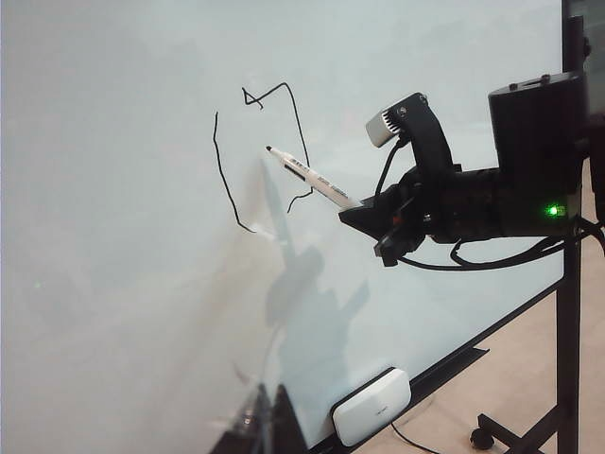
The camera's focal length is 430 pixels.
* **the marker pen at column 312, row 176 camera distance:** 44.1 cm
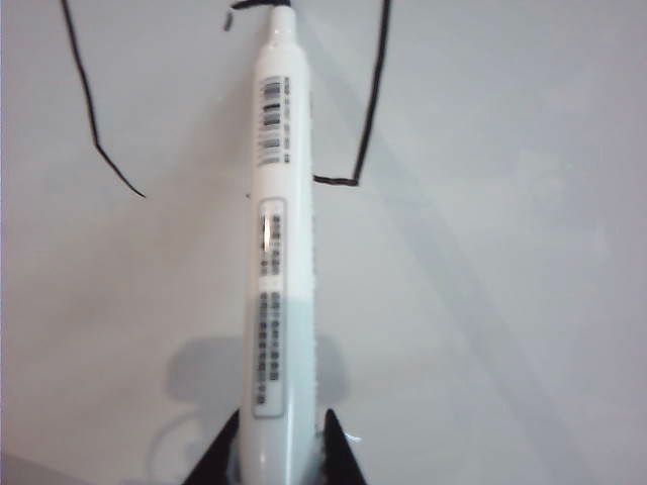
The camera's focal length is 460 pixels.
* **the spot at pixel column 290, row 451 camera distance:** 8.1 cm
